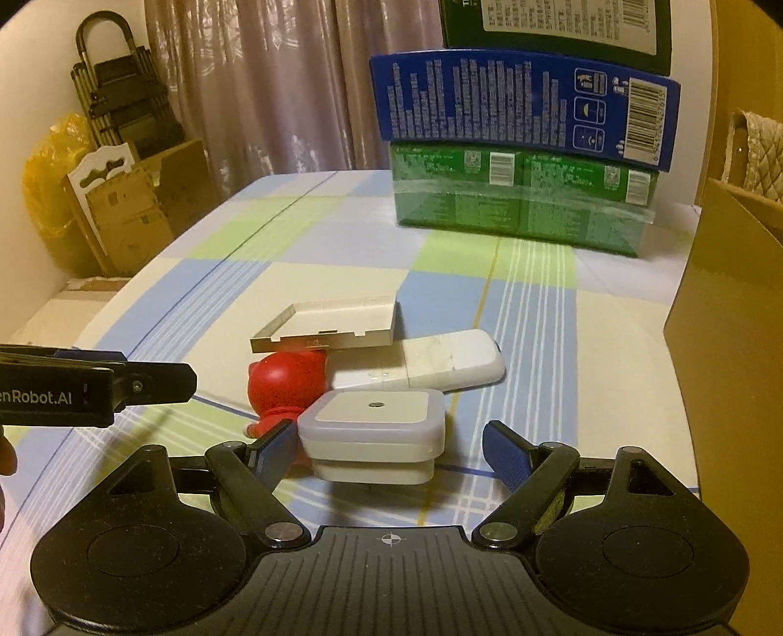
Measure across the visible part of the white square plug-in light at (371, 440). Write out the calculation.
Actual size ≈ 4.2 cm
Opposite edges: (371, 390), (371, 484)
Apparent size = 484 - 390 = 94 px
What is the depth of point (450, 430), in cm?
20.0
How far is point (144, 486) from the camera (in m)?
0.066
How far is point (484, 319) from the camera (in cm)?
26.4
